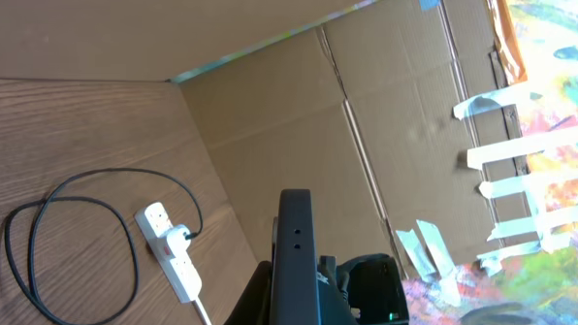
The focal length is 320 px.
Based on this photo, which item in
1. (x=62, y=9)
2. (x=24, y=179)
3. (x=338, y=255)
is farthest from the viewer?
(x=338, y=255)

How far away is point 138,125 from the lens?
0.690 metres

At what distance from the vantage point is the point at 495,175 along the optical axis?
87.3 cm

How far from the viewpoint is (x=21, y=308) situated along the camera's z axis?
369mm

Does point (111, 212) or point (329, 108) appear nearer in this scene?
point (111, 212)

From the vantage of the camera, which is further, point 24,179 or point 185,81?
point 185,81

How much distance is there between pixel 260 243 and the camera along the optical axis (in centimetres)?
101.8

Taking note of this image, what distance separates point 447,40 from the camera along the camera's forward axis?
816mm

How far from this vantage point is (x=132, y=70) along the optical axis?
0.640 m

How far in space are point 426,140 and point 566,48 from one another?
411mm

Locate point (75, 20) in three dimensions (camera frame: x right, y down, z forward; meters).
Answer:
(-0.250, -0.166, 0.374)

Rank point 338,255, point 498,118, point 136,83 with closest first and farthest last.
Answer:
point 136,83
point 498,118
point 338,255

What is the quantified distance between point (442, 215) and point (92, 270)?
871 mm

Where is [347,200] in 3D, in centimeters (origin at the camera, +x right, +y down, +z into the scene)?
(17.7, 11.4, 94.2)

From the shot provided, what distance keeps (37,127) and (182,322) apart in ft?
1.387

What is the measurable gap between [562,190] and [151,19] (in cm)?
108.7

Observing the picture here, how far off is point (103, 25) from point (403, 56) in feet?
2.303

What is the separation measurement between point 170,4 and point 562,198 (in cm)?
108.0

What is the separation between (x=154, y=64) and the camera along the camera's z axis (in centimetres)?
66.1

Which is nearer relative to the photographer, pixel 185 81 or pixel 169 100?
pixel 169 100

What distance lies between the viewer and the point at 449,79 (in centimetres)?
83.5

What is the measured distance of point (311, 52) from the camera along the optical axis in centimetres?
86.1

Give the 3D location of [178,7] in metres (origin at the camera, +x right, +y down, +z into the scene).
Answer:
(-0.153, -0.216, 0.442)
